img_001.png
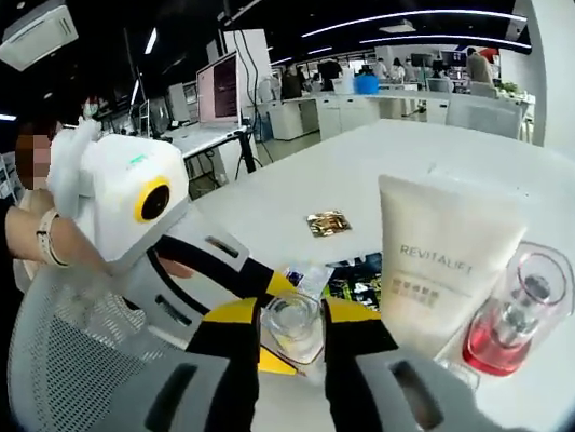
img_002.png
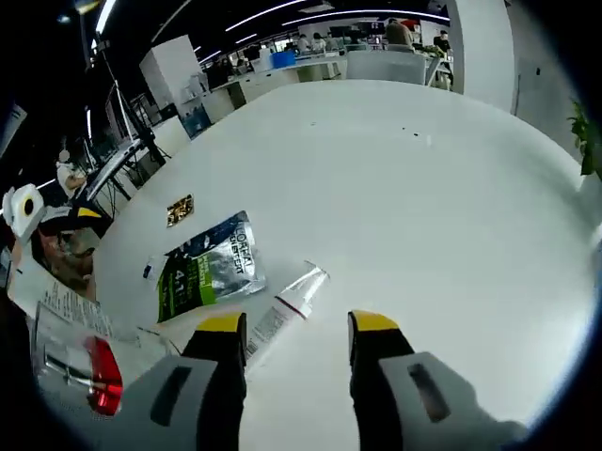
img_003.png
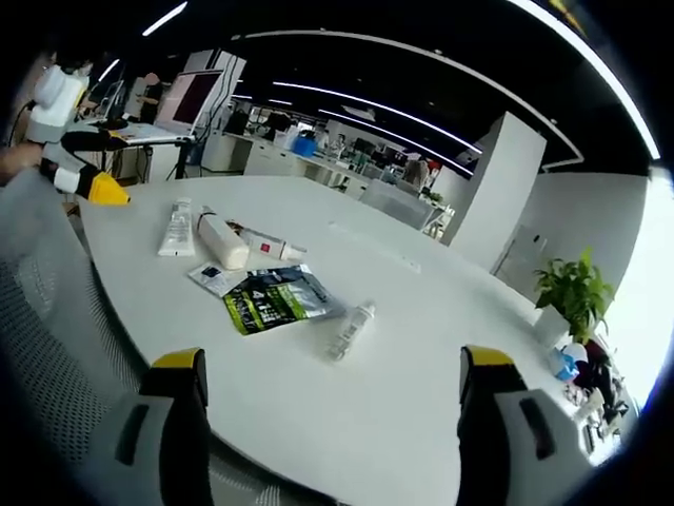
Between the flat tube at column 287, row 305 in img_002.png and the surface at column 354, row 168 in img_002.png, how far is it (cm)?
21.1 centimetres
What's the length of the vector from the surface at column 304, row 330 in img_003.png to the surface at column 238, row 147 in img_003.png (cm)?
398.1 centimetres
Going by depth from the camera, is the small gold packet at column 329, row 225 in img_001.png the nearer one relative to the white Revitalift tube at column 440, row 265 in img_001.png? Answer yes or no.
no
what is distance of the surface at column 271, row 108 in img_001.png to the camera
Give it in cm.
355.7 centimetres
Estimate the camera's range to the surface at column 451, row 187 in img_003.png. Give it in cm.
449.1 centimetres
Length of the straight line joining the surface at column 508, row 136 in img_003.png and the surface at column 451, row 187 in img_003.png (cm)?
284.2 centimetres
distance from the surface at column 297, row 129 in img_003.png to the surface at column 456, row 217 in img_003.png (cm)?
247.7 centimetres
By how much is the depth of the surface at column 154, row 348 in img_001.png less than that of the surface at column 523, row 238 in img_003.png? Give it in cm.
201.3 centimetres
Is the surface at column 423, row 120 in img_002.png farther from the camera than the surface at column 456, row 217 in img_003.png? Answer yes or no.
no
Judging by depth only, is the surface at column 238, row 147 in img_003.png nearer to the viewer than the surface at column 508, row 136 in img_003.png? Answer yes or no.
no
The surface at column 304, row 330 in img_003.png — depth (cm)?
25.8 centimetres
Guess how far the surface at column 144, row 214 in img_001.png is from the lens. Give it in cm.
10.1 centimetres
